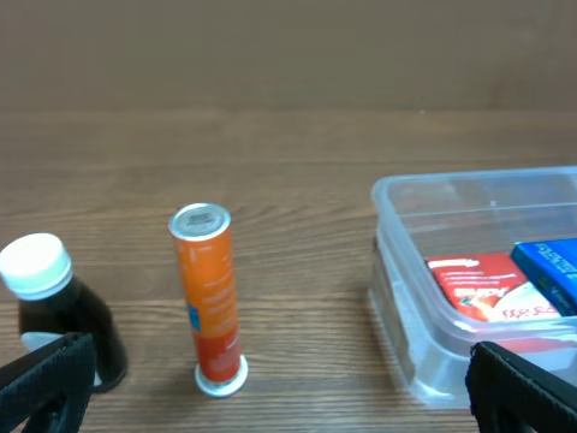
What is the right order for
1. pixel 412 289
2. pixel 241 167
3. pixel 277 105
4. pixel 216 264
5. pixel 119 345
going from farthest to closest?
pixel 277 105
pixel 241 167
pixel 119 345
pixel 412 289
pixel 216 264

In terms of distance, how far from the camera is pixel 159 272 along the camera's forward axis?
0.334m

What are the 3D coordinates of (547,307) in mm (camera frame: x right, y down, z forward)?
(181, 63, 273)

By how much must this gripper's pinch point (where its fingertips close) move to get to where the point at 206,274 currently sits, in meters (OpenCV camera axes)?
(-0.036, -0.007, 0.088)

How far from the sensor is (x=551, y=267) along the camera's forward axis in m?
0.305

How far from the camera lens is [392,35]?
0.557 meters

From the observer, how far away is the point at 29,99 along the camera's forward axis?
578 mm

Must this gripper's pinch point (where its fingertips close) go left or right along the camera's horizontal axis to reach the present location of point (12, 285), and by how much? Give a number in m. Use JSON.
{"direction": "left", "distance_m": 0.132}

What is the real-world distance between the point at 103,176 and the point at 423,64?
0.474 meters

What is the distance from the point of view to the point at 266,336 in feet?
0.949

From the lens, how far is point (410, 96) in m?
0.615

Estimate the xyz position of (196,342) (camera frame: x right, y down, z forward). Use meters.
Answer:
(-0.053, 0.072, 0.222)

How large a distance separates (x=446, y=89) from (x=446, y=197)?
0.390 meters

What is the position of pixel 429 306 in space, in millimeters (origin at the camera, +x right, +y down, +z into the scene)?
(71, 45, 198)

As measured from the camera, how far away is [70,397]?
0.276 feet

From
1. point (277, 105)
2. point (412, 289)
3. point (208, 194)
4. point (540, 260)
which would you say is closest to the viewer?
point (412, 289)

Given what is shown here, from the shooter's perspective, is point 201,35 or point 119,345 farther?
point 201,35

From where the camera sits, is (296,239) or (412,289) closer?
(412,289)

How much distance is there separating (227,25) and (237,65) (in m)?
0.055

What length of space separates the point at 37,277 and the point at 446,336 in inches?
8.05

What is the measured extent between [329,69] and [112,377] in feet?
1.629

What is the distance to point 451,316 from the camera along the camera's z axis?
0.187 metres

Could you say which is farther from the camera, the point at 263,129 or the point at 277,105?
the point at 277,105

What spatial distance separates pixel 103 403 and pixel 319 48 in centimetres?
50.8

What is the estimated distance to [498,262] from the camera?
1.017 feet

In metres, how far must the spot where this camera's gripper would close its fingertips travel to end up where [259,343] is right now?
0.199

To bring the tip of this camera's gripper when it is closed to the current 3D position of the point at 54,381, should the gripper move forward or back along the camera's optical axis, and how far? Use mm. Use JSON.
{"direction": "back", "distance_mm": 17}
